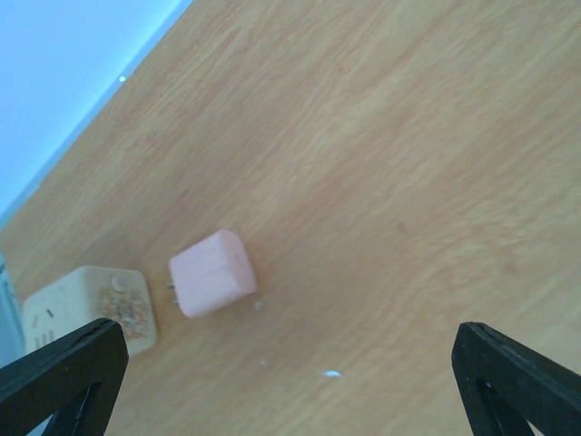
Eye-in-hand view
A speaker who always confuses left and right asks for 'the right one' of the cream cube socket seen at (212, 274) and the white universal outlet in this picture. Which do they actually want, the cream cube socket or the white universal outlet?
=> The white universal outlet
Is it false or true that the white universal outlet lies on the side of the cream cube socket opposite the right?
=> True
